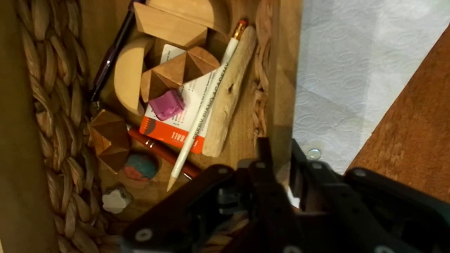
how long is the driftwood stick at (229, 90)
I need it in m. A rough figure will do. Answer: 0.13 meters
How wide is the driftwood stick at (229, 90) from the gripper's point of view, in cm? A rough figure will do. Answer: 2 centimeters
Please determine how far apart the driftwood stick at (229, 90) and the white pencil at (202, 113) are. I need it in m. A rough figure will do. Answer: 0.03 meters
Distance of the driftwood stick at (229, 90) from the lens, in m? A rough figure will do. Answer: 0.24 meters
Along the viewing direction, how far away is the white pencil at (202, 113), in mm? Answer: 243 millimeters
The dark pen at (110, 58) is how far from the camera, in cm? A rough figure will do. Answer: 25 centimeters
